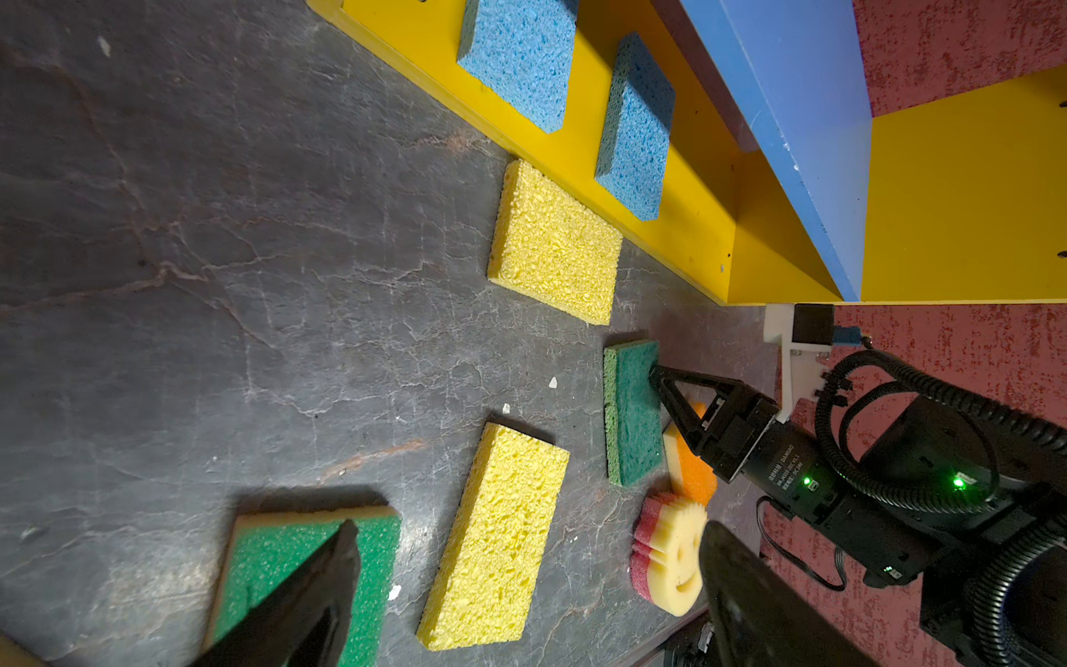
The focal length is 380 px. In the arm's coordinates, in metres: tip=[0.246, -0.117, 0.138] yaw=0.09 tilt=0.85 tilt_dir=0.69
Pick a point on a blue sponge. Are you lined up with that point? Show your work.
Blue sponge: at (635, 142)
Going straight down, the gripper lands at: (348, 435)
Error right in the picture ≈ 0.217 m
Error up in the picture ≈ 0.190 m
Picture right, in the arm's axes = (cos(yaw), sin(yaw)) = (cos(0.09), sin(0.09)) = (0.996, 0.090)
Picture up, in the arm's axes = (-sin(yaw), cos(yaw)) = (-0.090, 0.996)
Move = error right · picture right + error up · picture up = 0.217 · (0.996, 0.090) + 0.190 · (-0.090, 0.996) = (0.199, 0.209) m
Target = tip + move = (0.246, -0.117) + (0.199, 0.209) = (0.445, 0.092) m
Length of the move = √(0.199² + 0.209²) = 0.289 m
Lined up (within 0.02 m)? 0.289 ≥ 0.02, so no
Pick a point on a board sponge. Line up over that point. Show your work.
Board sponge: at (475, 610)
Going straight down, the gripper lands at: (348, 435)
Error right in the picture ≈ 0.066 m
Error up in the picture ≈ -0.110 m
Picture right, in the arm's axes = (cos(yaw), sin(yaw)) = (cos(0.09), sin(0.09)) = (0.996, 0.090)
Picture up, in the arm's axes = (-sin(yaw), cos(yaw)) = (-0.090, 0.996)
Move = error right · picture right + error up · picture up = 0.066 · (0.996, 0.090) + (-0.110) · (-0.090, 0.996) = (0.076, -0.104) m
Target = tip + move = (0.246, -0.117) + (0.076, -0.104) = (0.322, -0.221) m
Length of the move = √(0.076² + (-0.104)²) = 0.129 m
Lined up already (within 0.02 m)? 0.129 ≥ 0.02, so no
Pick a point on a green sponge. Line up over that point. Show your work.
Green sponge: at (631, 401)
Going straight down, the gripper lands at: (348, 435)
Error right in the picture ≈ 0.233 m
Error up in the picture ≈ -0.015 m (as if seen from straight overhead; perspective puts the point's pixel above the landing spot)
Picture right, in the arm's axes = (cos(yaw), sin(yaw)) = (cos(0.09), sin(0.09)) = (0.996, 0.090)
Picture up, in the arm's axes = (-sin(yaw), cos(yaw)) = (-0.090, 0.996)
Move = error right · picture right + error up · picture up = 0.233 · (0.996, 0.090) + (-0.015) · (-0.090, 0.996) = (0.233, 0.006) m
Target = tip + move = (0.246, -0.117) + (0.233, 0.006) = (0.479, -0.111) m
Length of the move = √(0.233² + 0.006²) = 0.233 m
Lined up already (within 0.02 m)? 0.233 ≥ 0.02, so no
